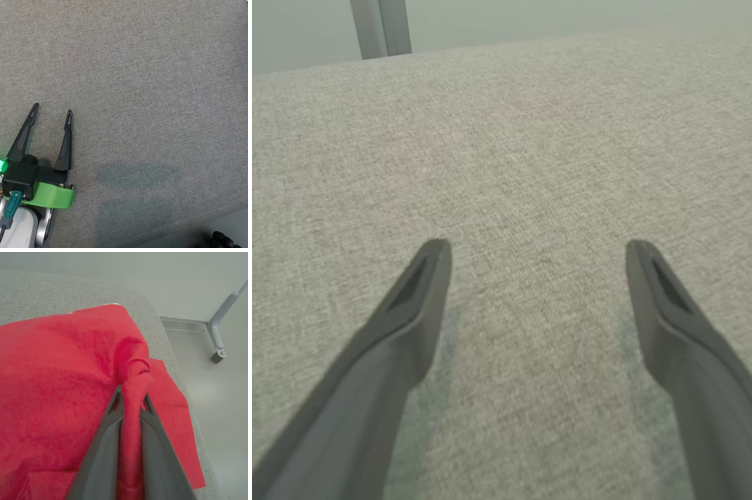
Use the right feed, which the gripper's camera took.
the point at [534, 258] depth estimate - 5.1 inches
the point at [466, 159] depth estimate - 6.7 inches
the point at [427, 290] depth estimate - 3.5 inches
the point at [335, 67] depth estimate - 10.6 inches
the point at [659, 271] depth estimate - 3.6 inches
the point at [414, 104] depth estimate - 8.3 inches
